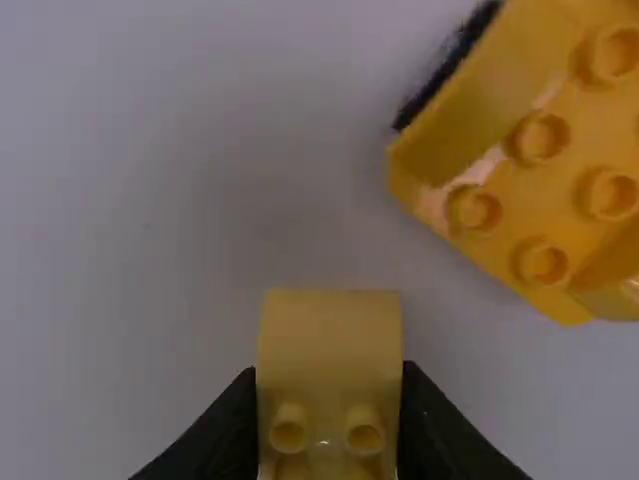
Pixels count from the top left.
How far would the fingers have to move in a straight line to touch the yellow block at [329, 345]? 0.8 in.
